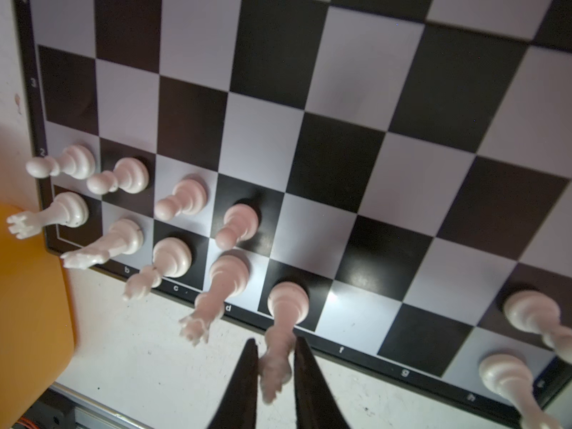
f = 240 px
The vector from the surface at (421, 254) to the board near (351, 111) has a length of 0.062 m.
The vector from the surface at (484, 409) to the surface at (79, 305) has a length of 0.262 m.
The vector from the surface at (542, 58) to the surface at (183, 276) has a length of 0.163 m.
